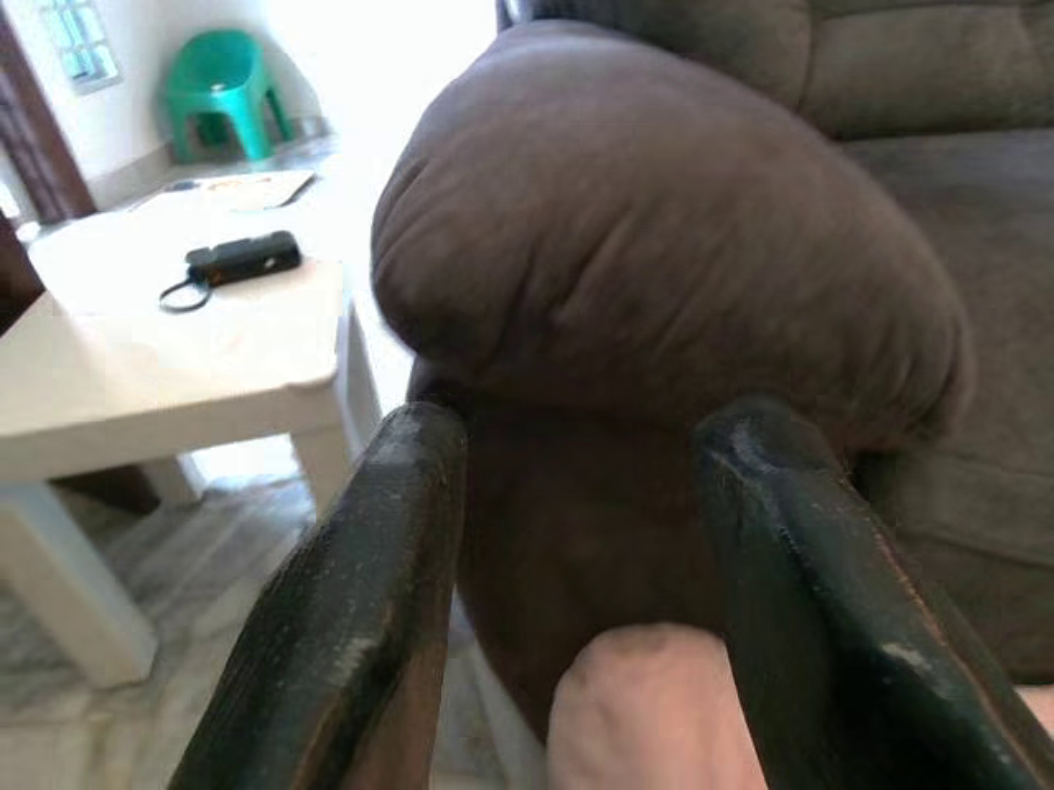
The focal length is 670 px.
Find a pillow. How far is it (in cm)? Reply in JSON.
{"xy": [613, 234], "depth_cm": 23.2}
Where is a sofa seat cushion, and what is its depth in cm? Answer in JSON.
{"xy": [967, 497], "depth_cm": 32.7}
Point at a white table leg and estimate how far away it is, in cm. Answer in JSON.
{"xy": [53, 568], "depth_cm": 63.3}
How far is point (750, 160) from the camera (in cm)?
25.4
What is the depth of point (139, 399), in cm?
54.5
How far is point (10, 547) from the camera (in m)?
0.60
